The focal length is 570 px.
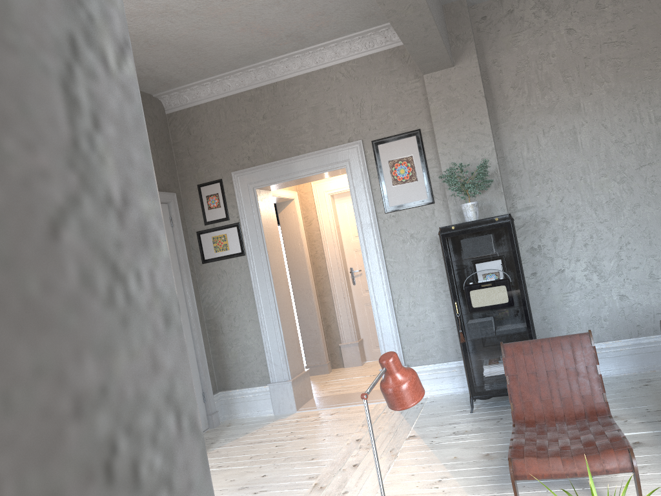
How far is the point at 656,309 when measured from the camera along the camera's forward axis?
4.62 m

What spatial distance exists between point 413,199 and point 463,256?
92cm

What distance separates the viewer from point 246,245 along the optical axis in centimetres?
559

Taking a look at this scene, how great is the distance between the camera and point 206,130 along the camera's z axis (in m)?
5.69

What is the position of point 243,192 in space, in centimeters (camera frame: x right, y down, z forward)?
(-109, -54, 558)

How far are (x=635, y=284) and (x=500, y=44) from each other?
7.52 feet

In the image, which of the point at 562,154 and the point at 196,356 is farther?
the point at 196,356

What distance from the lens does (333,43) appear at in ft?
16.9

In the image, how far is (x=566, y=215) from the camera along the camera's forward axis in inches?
188

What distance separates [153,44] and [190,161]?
145 centimetres

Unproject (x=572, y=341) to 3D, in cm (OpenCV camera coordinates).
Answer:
(121, 52, 319)

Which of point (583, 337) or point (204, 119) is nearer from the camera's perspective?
point (583, 337)

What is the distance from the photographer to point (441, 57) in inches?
176

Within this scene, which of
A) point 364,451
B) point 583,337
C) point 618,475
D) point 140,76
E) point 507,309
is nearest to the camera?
point 618,475

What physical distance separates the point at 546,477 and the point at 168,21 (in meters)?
3.83

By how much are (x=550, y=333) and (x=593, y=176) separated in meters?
1.36

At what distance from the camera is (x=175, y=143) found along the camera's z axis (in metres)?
5.79

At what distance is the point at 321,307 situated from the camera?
7.34 metres

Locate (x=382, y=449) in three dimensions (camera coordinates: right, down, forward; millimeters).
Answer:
(191, 1413, 4004)

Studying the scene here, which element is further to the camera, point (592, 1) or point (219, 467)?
point (592, 1)

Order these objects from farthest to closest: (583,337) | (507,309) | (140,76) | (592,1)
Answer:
(140,76) → (592,1) → (507,309) → (583,337)

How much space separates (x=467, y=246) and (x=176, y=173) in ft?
10.1

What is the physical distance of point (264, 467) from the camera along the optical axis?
4113 millimetres
